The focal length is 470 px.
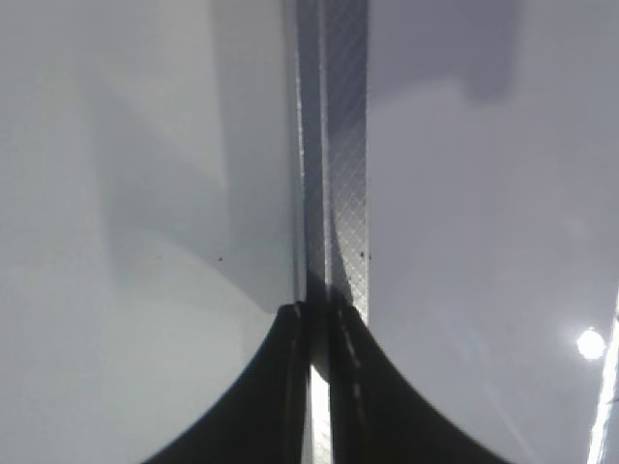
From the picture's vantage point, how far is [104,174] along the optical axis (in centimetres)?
11.7

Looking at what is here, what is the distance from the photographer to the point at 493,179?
134 millimetres

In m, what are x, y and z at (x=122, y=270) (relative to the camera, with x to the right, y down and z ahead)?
(-0.049, 0.014, 0.125)

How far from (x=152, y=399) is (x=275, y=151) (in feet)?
0.26

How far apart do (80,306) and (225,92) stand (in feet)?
0.22

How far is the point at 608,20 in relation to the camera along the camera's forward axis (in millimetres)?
123

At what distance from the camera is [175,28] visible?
0.11m

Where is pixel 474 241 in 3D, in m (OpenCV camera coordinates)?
(0.045, 0.007, 0.131)

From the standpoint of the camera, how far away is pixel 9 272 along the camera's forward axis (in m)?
0.12

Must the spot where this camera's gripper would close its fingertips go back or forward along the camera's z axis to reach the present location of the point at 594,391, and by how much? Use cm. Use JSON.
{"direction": "forward", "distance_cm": 3.3}

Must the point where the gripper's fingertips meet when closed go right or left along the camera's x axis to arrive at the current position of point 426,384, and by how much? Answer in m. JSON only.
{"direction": "right", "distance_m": 0.032}

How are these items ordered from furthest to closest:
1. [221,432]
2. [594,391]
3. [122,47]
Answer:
[594,391] > [122,47] > [221,432]

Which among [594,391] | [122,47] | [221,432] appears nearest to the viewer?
[221,432]

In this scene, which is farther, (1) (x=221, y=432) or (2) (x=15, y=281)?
(2) (x=15, y=281)

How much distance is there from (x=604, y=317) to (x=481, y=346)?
39 millimetres

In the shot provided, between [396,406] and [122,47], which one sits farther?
[122,47]

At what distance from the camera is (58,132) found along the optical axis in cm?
11.3

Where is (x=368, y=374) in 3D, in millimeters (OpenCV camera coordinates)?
(10, 28, 85)

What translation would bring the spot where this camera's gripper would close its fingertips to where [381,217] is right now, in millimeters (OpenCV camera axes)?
(16, -35, 4)

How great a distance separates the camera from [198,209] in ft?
0.40

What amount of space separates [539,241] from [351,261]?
0.06 meters

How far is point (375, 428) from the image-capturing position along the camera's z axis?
0.226 ft

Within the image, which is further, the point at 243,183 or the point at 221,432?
the point at 243,183

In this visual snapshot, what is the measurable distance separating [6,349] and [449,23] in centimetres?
14.2

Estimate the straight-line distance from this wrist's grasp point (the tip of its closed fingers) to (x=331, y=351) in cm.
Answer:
1.8

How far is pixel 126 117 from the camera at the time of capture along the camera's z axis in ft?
0.37

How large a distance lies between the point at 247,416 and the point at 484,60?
0.339ft
